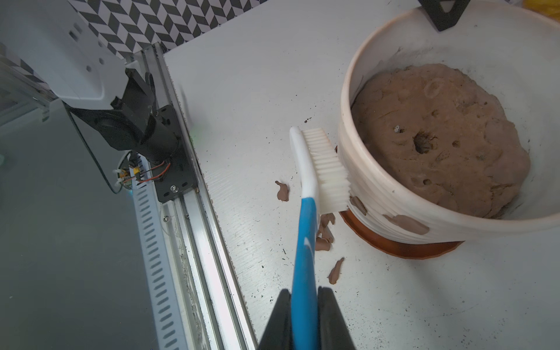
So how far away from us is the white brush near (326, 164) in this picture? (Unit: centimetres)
~13.4 centimetres

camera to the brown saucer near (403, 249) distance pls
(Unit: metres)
~0.267 metres

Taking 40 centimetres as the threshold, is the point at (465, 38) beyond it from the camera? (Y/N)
N

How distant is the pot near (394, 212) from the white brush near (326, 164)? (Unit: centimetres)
~6.9 centimetres

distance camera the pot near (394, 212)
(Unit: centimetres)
~15.3 centimetres

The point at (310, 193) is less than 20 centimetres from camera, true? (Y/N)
Y

